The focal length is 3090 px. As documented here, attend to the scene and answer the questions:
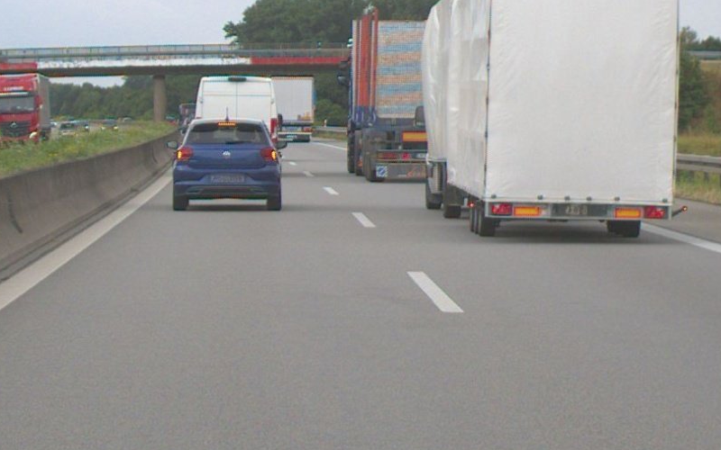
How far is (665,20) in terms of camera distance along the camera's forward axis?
34805mm

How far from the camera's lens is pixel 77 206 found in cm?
3876

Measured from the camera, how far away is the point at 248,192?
153 ft

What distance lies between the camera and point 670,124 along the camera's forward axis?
1371 inches

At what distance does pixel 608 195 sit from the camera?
34.9 m

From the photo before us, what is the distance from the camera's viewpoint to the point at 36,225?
3220 cm
